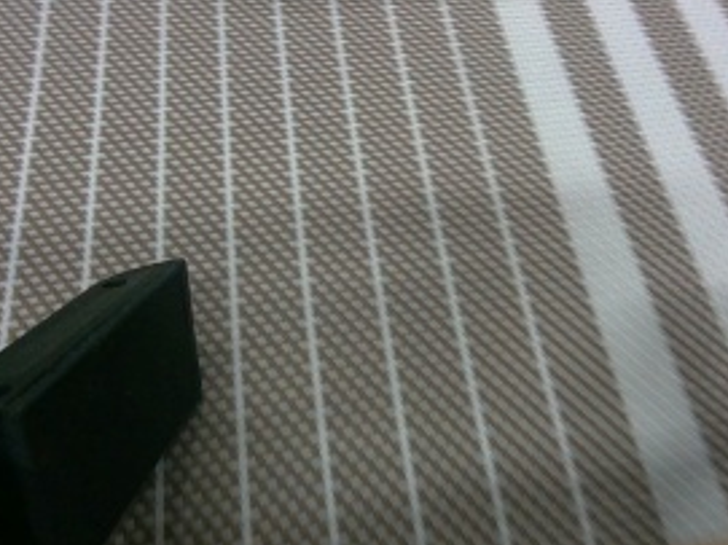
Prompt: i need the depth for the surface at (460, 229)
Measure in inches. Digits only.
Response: 4.3

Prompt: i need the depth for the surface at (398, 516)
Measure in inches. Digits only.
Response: 3.5

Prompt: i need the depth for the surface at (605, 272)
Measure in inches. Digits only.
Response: 4.2

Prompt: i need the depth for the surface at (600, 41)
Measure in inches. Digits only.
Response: 5.1

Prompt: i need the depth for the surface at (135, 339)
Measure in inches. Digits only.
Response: 2.9

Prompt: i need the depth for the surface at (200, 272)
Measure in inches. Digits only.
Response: 4.2

